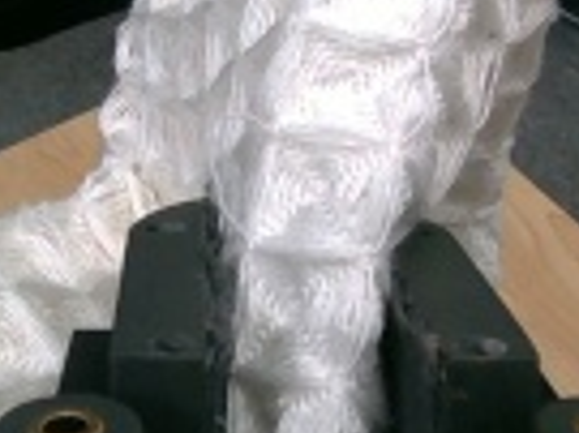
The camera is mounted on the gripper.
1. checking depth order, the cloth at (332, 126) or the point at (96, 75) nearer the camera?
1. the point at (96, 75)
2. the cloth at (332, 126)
2. the cloth at (332, 126)
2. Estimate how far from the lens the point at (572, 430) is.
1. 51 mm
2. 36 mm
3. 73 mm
3. 73 mm
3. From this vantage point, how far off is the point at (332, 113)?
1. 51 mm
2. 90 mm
2. 90 mm
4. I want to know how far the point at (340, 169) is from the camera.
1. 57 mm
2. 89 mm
2. 89 mm
